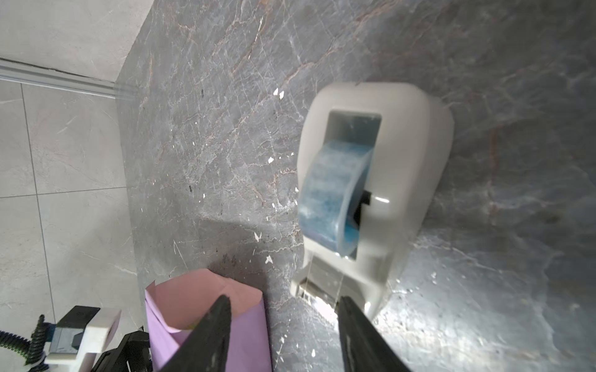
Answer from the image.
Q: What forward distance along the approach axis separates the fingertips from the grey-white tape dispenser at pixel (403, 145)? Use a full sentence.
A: The fingertips would draw even with the grey-white tape dispenser at pixel (403, 145) after a forward move of 1 cm.
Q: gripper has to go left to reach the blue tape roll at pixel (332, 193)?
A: Nope
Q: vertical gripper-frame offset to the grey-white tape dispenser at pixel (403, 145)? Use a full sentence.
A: The tool-frame vertical offset from the gripper line to the grey-white tape dispenser at pixel (403, 145) comes out to 7 cm up.
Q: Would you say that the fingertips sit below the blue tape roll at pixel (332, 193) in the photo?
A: Yep.
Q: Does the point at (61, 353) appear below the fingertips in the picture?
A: Yep.
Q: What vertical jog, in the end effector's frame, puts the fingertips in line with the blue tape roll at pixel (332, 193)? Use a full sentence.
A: In the wrist view, the vertical jog that puts the tool tip in line with the blue tape roll at pixel (332, 193) is 5 cm up.
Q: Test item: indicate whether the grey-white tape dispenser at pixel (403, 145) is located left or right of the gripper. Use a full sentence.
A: To grasp the grey-white tape dispenser at pixel (403, 145), the jaws have to slide right.
